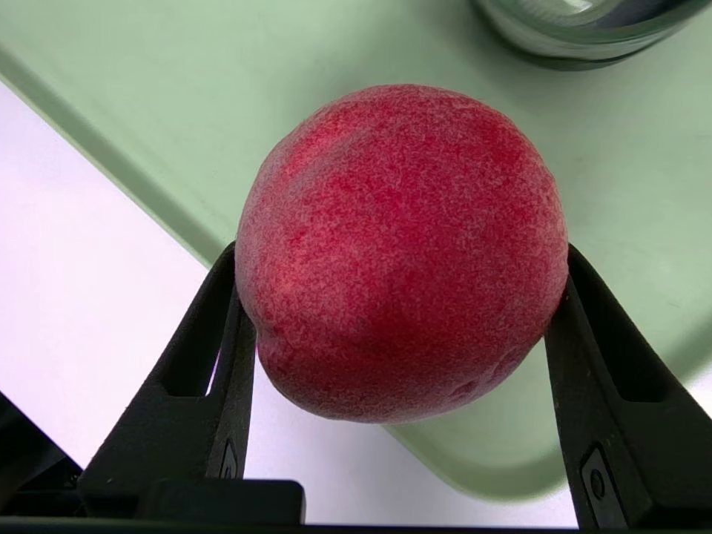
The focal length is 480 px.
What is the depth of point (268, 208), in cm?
9.0
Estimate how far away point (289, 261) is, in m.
0.08
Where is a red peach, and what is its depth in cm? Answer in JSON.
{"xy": [400, 253], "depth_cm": 8.2}
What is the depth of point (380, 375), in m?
0.09
